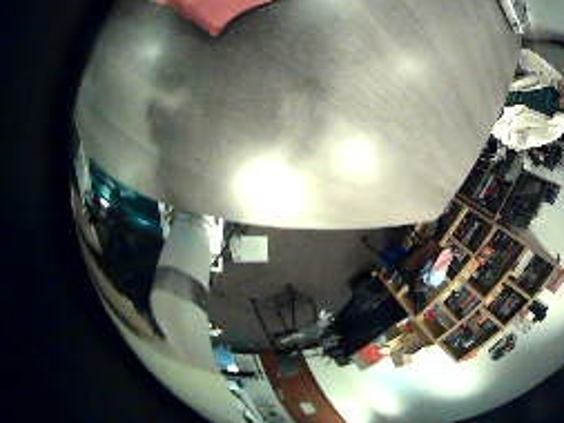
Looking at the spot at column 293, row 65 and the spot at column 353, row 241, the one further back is the spot at column 353, row 241.
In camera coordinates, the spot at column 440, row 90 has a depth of 13.0 centimeters.
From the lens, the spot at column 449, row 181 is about 25.6 centimeters away.
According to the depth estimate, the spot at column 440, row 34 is 7.2 centimeters from the camera.
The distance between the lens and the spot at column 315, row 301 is 211.2 centimeters.
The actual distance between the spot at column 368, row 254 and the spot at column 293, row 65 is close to 192.6 centimeters.
